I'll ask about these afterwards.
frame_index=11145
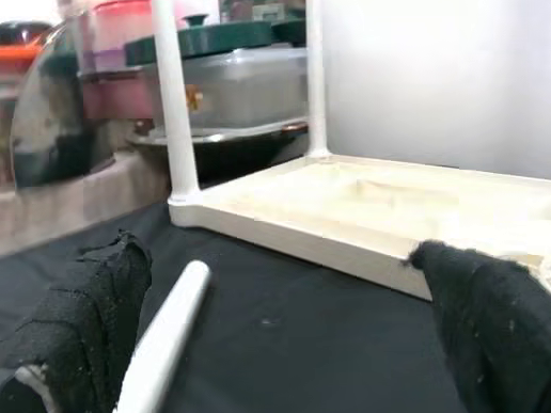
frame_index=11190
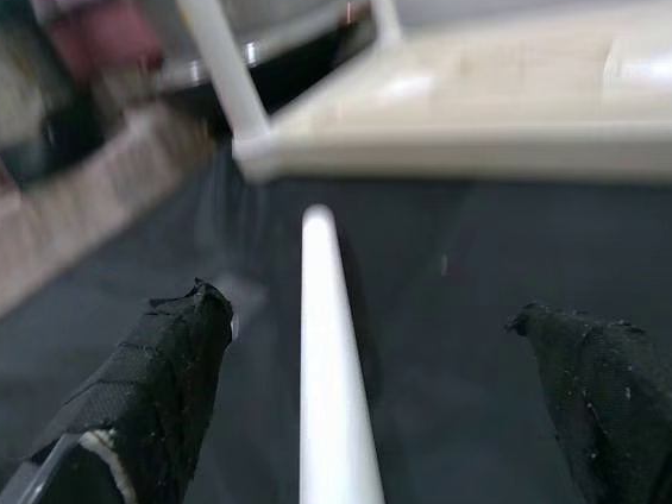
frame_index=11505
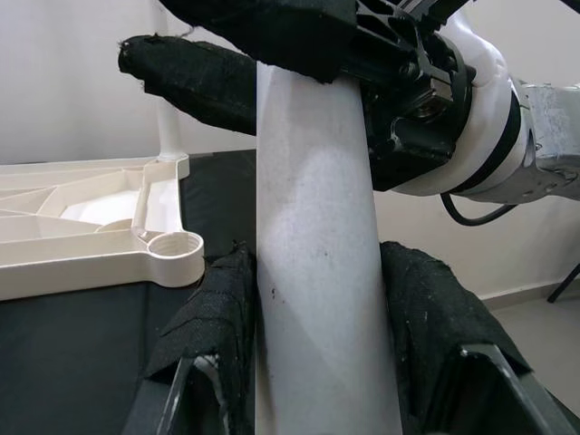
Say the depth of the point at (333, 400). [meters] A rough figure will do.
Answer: 0.08
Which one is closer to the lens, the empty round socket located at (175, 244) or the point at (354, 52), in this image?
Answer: point at (354, 52)
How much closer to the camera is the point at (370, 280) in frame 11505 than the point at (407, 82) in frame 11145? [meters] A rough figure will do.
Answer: 0.79
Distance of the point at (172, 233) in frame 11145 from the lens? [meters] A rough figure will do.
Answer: 0.61
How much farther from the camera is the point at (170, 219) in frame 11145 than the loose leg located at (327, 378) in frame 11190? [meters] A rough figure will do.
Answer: 0.43
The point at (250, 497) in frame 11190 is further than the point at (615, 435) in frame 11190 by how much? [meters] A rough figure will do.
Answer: 0.16
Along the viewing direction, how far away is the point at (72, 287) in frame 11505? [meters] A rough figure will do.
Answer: 0.37
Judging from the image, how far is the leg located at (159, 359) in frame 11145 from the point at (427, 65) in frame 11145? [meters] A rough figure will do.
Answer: 0.75
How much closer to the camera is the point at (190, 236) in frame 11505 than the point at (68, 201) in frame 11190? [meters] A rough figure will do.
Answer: 0.39
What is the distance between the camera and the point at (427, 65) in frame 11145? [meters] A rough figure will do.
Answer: 0.84
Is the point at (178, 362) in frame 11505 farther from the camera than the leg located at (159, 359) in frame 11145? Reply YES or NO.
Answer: NO
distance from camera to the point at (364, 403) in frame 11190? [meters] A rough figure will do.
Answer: 0.23
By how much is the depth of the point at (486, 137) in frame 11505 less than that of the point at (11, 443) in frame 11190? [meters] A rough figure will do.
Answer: 0.17
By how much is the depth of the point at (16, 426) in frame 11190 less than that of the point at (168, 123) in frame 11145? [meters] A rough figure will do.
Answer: 0.30
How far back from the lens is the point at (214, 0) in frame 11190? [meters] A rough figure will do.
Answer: 0.47
